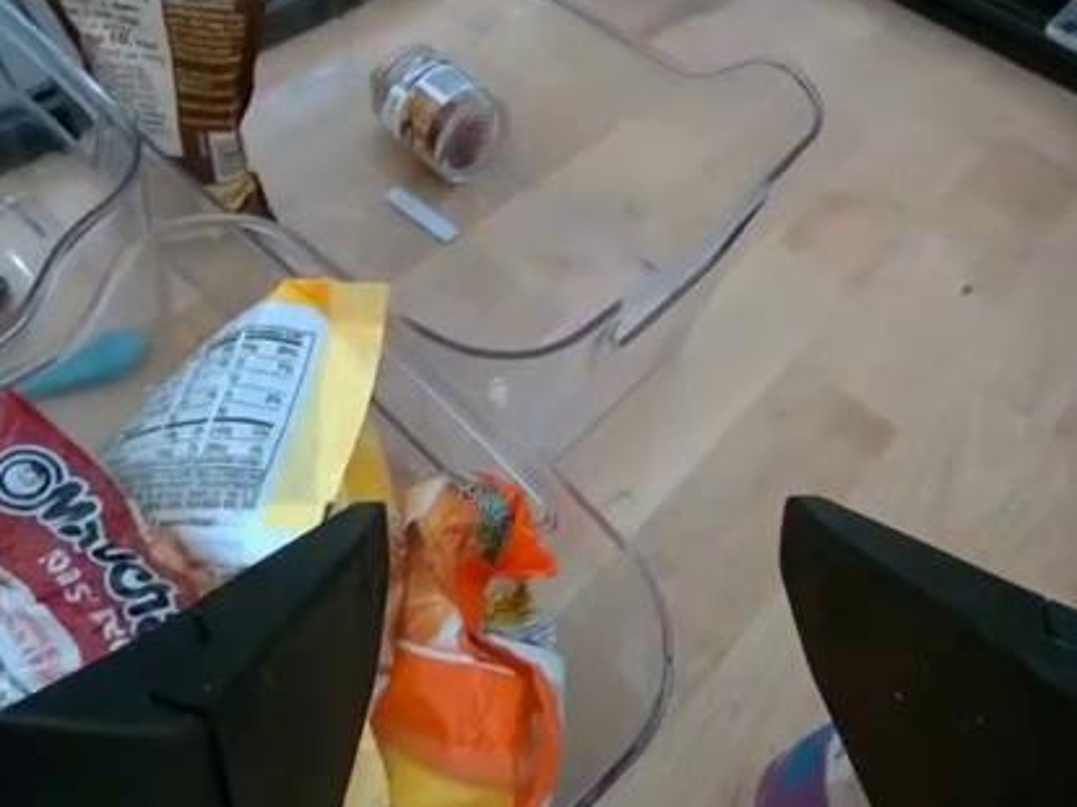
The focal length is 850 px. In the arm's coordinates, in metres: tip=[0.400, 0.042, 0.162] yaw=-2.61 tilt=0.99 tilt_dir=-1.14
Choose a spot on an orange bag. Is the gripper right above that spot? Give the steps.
Orange bag: at (474, 665)
Going straight down, the gripper lands at: (502, 688)
Error right in the picture ≈ -0.006 m
Error up in the picture ≈ 0.004 m
Picture right, in the arm's axes = (cos(yaw), sin(yaw)) = (cos(-2.61), sin(-2.61)) = (-0.862, -0.507)
Picture up, in the arm's axes = (-sin(yaw), cos(yaw)) = (0.507, -0.862)
Move = error right · picture right + error up · picture up = -0.006 · (-0.862, -0.507) + 0.004 · (0.507, -0.862) = (0.007, 0.000) m
Goal = tip + move = (0.400, 0.042) + (0.007, 0.000) = (0.407, 0.042) m
Length of the move = √(0.007² + 0.000²) = 0.007 m
Lined up (within 0.02 m)? 0.007 < 0.02, so yes
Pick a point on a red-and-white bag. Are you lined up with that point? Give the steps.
Red-and-white bag: at (89, 550)
Going straight down, the gripper lands at: (502, 688)
Error right in the picture ≈ -0.081 m
Error up in the picture ≈ 0.018 m
Picture right, in the arm's axes = (cos(yaw), sin(yaw)) = (cos(-2.61), sin(-2.61)) = (-0.862, -0.507)
Picture up, in the arm's axes = (-sin(yaw), cos(yaw)) = (0.507, -0.862)
Move = error right · picture right + error up · picture up = -0.081 · (-0.862, -0.507) + 0.018 · (0.507, -0.862) = (0.079, 0.026) m
Goal = tip + move = (0.400, 0.042) + (0.079, 0.026) = (0.479, 0.068) m
Length of the move = √(0.079² + 0.026²) = 0.083 m
Lined up (within 0.02 m)? 0.083 ≥ 0.02, so no
